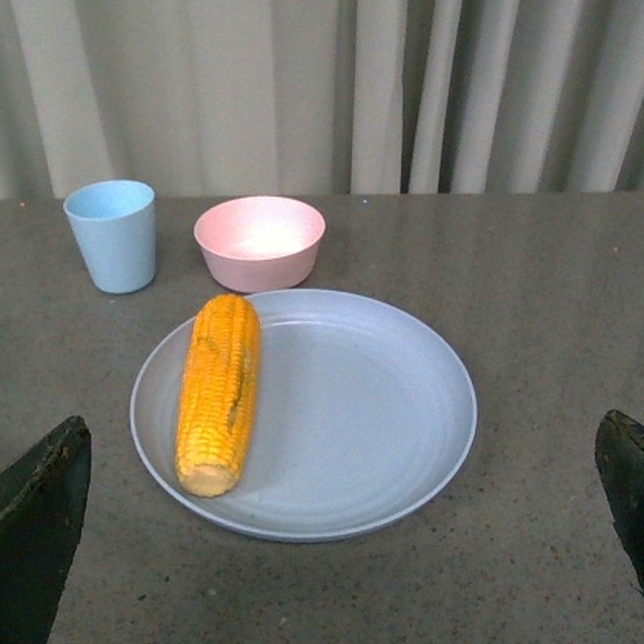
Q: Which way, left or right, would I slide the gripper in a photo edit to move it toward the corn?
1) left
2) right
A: 1) left
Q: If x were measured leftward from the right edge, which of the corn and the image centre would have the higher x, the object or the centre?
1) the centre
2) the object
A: 2) the object
